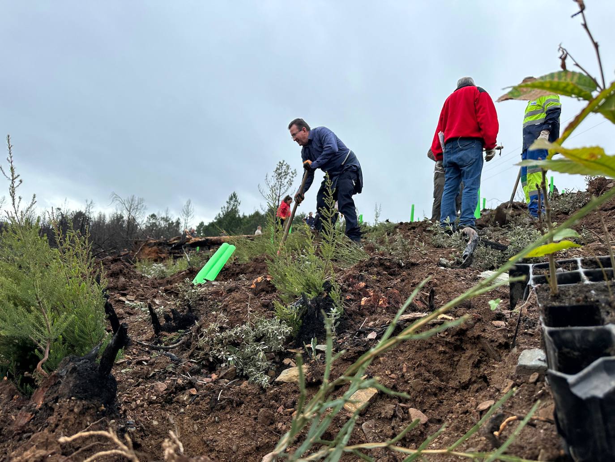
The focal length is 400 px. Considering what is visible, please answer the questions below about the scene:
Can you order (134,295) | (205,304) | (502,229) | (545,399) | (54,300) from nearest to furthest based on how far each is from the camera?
(545,399)
(54,300)
(205,304)
(134,295)
(502,229)

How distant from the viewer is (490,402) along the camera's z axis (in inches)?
55.2

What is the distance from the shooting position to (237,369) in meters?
2.27

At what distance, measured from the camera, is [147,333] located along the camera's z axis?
10.3ft

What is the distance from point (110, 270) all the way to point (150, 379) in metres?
3.88

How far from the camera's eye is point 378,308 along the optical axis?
103 inches

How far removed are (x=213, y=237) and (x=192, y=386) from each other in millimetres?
7691

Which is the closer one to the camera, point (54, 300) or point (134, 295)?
point (54, 300)

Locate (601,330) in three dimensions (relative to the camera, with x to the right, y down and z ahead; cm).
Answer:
(64, 22, 87)

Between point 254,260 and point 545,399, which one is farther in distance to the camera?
point 254,260

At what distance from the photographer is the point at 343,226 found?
22.6ft

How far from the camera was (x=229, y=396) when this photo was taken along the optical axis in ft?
6.73

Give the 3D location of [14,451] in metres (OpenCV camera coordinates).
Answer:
(-0.96, 0.72, 1.30)

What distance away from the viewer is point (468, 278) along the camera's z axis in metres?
2.99

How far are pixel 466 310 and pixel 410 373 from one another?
50 centimetres

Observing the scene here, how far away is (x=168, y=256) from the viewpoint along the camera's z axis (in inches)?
356

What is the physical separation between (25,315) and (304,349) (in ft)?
4.74

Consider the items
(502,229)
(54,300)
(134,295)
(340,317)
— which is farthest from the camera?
(502,229)

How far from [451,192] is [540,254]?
3906 mm

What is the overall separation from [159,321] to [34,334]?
4.58 ft

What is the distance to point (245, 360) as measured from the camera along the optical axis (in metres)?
2.32

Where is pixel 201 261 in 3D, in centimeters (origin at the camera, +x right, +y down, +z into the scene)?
(-190, 55, 712)

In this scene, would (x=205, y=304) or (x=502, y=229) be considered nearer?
(x=205, y=304)
